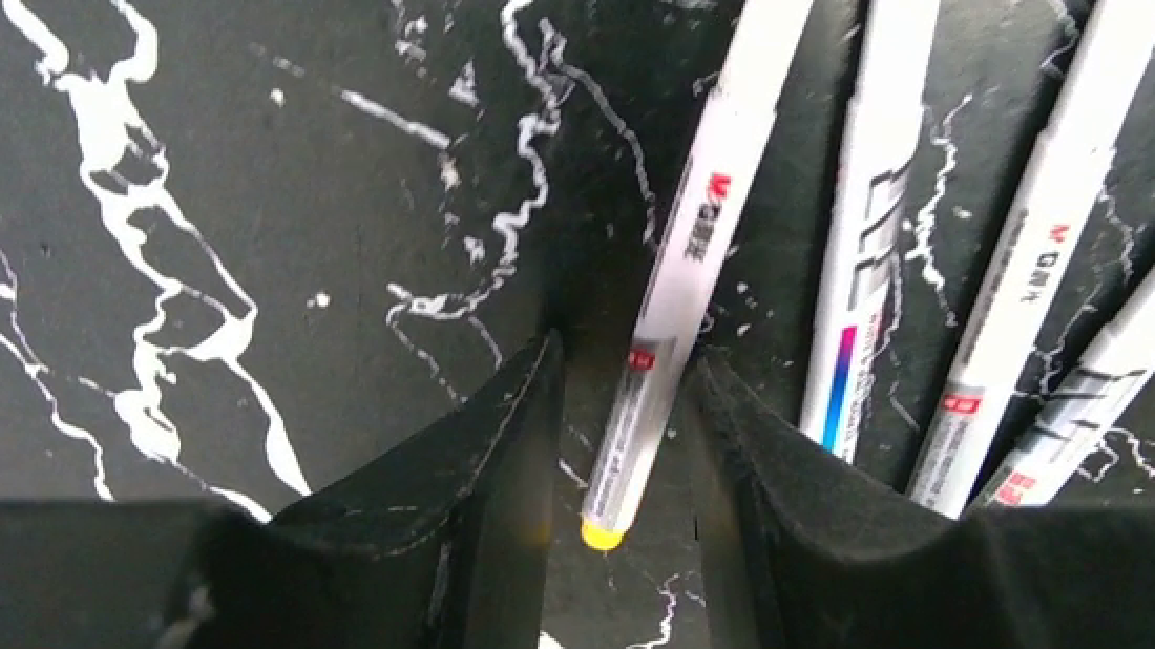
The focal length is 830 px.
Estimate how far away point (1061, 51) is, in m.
0.113
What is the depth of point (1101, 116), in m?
0.111
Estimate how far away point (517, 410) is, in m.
0.105
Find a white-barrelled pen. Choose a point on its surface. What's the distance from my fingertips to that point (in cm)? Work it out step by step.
Where the fingertips would meet: pixel (622, 354), depth ≈ 14.9 cm
White-barrelled pen: pixel (883, 122), depth ≈ 11.3 cm
Ahead = object depth − fingertip depth = 11.3 − 14.9 = -3.6 cm
Right of the fingertips ≈ 3.6 cm
Down from the fingertips ≈ -3.6 cm
Distance = √(ahead² + right² + down²) = √((-3.6)² + 3.6² + (-3.6)²) = 6.2 cm
